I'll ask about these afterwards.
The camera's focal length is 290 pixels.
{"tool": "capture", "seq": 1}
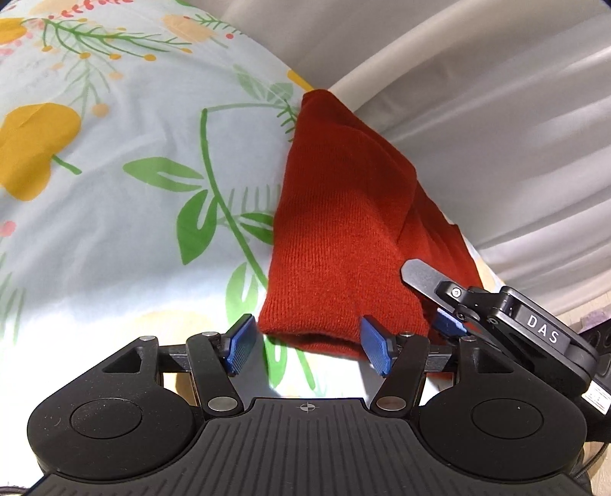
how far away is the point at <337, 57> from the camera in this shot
roughly 31.9 cm

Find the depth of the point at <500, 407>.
roughly 5.0 cm

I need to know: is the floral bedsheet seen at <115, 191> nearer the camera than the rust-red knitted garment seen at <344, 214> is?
yes

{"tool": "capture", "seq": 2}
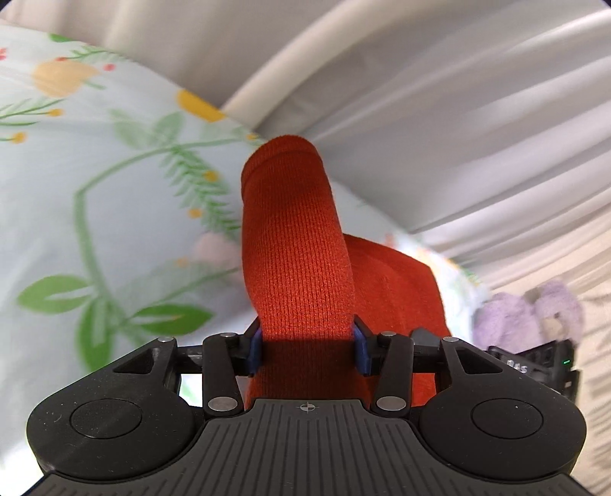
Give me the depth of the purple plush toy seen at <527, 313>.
roughly 55.9 cm

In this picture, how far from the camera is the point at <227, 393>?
roughly 6.6 cm

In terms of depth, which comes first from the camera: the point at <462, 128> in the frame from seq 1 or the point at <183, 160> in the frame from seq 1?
the point at <183, 160> in the frame from seq 1

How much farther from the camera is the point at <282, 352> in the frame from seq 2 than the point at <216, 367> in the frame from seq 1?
3.7 cm

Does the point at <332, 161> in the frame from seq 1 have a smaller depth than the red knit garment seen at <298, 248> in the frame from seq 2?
no

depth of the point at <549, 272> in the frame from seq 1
roughly 53.9 cm

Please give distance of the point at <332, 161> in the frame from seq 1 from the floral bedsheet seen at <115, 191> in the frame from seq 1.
roughly 15.5 cm

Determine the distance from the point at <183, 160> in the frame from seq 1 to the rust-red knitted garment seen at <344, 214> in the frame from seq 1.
roughly 11.8 cm

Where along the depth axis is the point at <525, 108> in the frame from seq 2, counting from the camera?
roughly 28.9 cm

